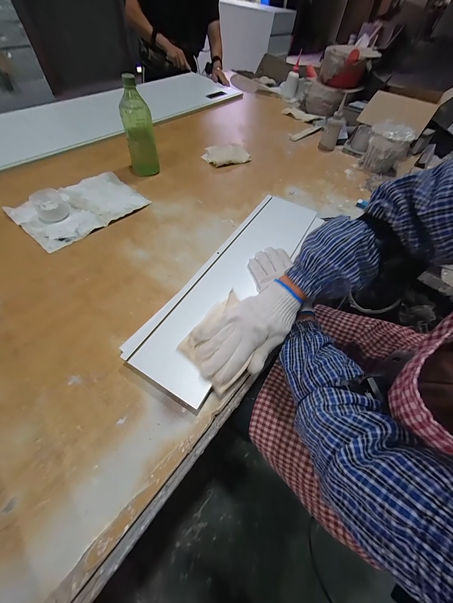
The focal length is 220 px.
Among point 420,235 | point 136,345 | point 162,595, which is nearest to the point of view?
point 420,235

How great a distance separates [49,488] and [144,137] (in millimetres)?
770

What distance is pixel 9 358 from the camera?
0.36m

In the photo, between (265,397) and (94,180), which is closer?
(265,397)

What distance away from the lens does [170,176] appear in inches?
28.27

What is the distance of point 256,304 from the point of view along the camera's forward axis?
0.35m

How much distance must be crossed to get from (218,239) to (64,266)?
33.9 cm

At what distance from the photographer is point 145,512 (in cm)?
27.7

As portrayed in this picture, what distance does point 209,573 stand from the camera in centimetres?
81.7

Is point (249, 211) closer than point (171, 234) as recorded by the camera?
No

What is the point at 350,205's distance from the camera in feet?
2.21

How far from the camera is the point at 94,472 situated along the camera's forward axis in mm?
285

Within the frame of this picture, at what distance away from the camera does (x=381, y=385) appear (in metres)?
0.29

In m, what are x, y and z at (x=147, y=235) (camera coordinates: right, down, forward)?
(-0.189, -0.157, 0.535)

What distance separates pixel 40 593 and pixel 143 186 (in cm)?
75.9

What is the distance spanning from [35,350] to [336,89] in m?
1.45

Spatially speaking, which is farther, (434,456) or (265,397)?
(265,397)

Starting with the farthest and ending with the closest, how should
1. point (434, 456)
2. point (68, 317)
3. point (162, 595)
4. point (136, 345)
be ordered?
point (162, 595) → point (68, 317) → point (136, 345) → point (434, 456)

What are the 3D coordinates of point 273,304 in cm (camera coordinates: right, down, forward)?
(7.1, 0.5, 34.0)

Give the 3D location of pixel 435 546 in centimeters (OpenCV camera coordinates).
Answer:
(12.6, 14.9, 13.6)

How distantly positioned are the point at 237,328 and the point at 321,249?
6.60 inches

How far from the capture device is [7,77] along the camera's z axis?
111.3cm

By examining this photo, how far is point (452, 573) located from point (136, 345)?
0.36 m
